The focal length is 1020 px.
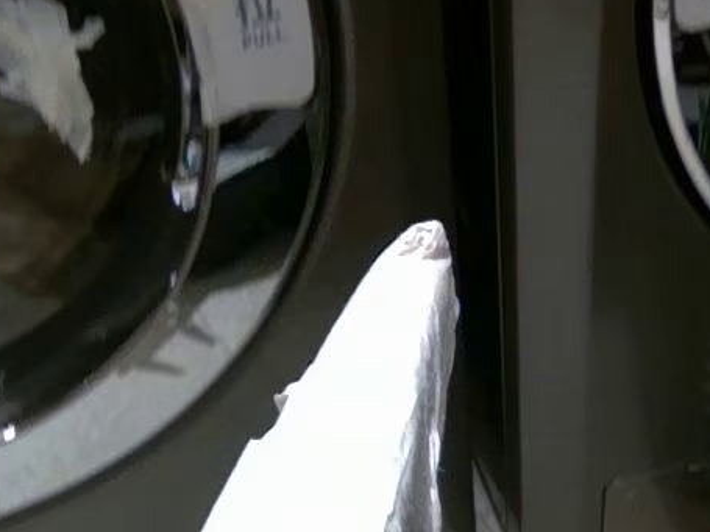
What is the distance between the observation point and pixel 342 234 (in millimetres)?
621

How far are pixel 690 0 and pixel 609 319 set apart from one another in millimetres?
232

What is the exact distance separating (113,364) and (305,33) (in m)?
0.24

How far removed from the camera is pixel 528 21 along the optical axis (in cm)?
56.0

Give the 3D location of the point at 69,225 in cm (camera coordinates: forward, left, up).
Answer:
(58.0, 14.9, 2.0)

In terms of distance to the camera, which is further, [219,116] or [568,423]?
[568,423]

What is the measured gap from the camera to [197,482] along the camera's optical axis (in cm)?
70.2

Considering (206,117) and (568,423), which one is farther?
(568,423)

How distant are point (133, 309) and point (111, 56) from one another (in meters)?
0.17

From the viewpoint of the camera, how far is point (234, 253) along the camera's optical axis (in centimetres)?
59.9

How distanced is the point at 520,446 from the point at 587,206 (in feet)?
0.80

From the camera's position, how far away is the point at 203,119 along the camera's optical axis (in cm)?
54.2

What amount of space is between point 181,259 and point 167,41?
134mm

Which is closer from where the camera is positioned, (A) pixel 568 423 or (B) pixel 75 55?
(B) pixel 75 55

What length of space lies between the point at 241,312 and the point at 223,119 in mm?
130

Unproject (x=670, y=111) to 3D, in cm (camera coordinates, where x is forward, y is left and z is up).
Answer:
(57.8, -18.1, 9.0)

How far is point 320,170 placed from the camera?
22.91 inches

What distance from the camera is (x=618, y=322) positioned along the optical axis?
687 millimetres

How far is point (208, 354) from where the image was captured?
25.21 inches

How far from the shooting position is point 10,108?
529 millimetres

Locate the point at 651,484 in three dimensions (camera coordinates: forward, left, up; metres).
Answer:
(0.814, -0.244, -0.181)
